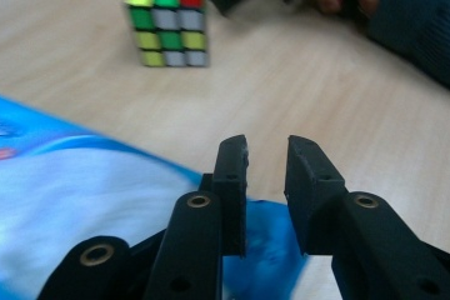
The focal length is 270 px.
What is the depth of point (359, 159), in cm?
20.4
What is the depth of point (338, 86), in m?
0.239
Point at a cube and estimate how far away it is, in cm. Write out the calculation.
Position in the image: (166, 21)
Edge pixels: (134, 33), (205, 33)
Size in the image = 205 - 134 = 71 px
Real size: about 5.6 cm
Depth = focal length * real size / size in the image = 270 * 5.6 / 71 = 21.3 cm
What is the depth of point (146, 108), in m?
0.215
